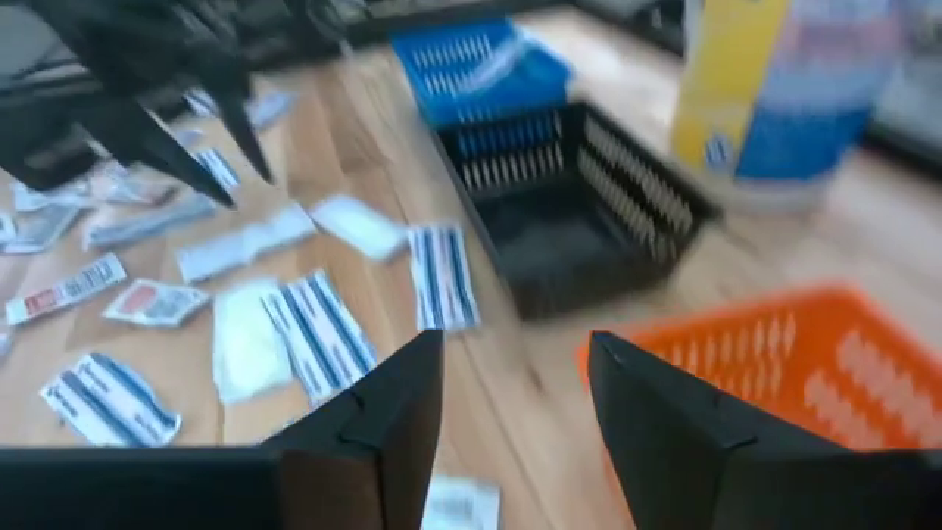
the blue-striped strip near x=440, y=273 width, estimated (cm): 3.2
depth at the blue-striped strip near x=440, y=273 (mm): 284
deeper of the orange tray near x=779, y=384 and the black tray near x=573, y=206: black tray
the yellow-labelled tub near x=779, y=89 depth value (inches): 9.9
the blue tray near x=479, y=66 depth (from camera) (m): 0.461
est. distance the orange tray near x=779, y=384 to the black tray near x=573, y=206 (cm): 16.2
